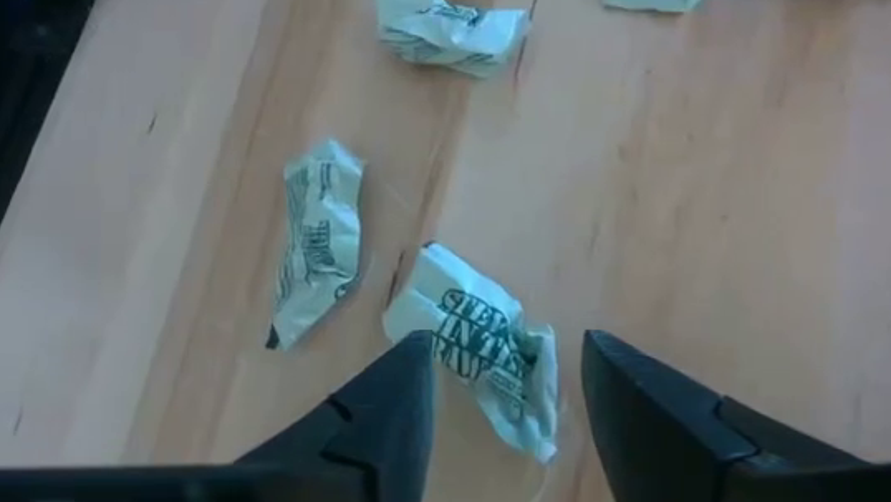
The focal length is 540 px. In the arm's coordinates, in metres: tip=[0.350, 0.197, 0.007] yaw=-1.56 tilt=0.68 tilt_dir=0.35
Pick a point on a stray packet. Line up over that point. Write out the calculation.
Stray packet: pixel (499, 352)
Going straight down, the gripper lands at: (524, 362)
Gap right in the picture ≈ -0.005 m
Gap up in the picture ≈ 0.002 m
Picture right, in the arm's axes = (cos(yaw), sin(yaw)) = (cos(-1.56), sin(-1.56)) = (0.011, -1.000)
Picture up, in the arm's axes = (-sin(yaw), cos(yaw)) = (1.000, 0.011)
Move = gap right · picture right + gap up · picture up = -0.005 · (0.011, -1.000) + 0.002 · (1.000, 0.011) = (0.002, 0.005) m
Target = tip + move = (0.350, 0.197) + (0.002, 0.005) = (0.352, 0.202) m
Length of the move = √(0.002² + 0.005²) = 0.005 m
Lined up already (within 0.02 m)? 0.005 < 0.02, so yes
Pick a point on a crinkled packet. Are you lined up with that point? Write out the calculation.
Crinkled packet: pixel (436, 32)
Going straight down, the gripper lands at: (524, 362)
Gap right in the picture ≈ -0.019 m
Gap up in the picture ≈ 0.081 m
Picture right, in the arm's axes = (cos(yaw), sin(yaw)) = (cos(-1.56), sin(-1.56)) = (0.011, -1.000)
Picture up, in the arm's axes = (-sin(yaw), cos(yaw)) = (1.000, 0.011)
Move = gap right · picture right + gap up · picture up = -0.019 · (0.011, -1.000) + 0.081 · (1.000, 0.011) = (0.081, 0.020) m
Target = tip + move = (0.350, 0.197) + (0.081, 0.020) = (0.431, 0.217) m
Length of the move = √(0.081² + 0.020²) = 0.083 m
Lined up (within 0.02 m)? 0.083 ≥ 0.02, so no
